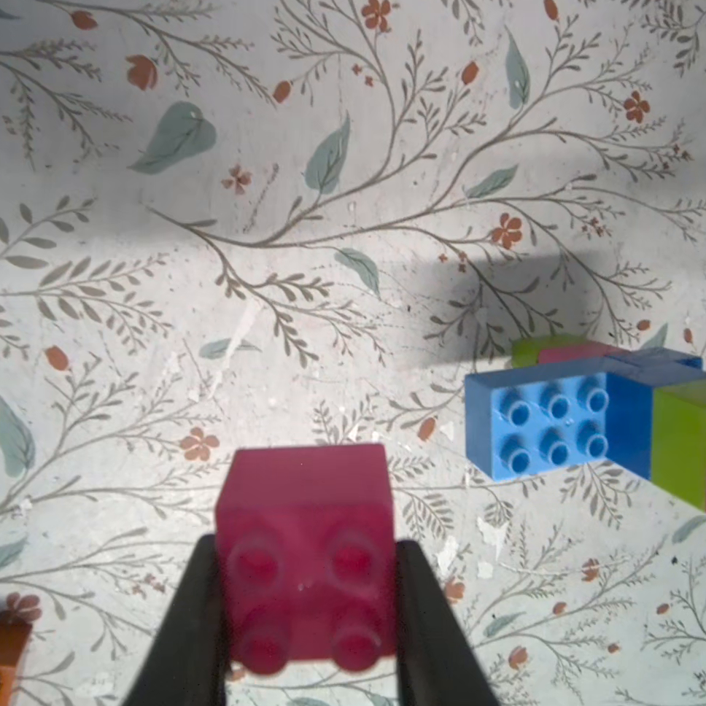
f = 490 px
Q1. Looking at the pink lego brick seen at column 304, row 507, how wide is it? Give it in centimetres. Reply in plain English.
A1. From the image, the width of the pink lego brick seen at column 304, row 507 is estimated at 2.9 centimetres.

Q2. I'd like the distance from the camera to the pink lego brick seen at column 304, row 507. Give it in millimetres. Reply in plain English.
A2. The pink lego brick seen at column 304, row 507 has a depth from the camera of 84 millimetres.

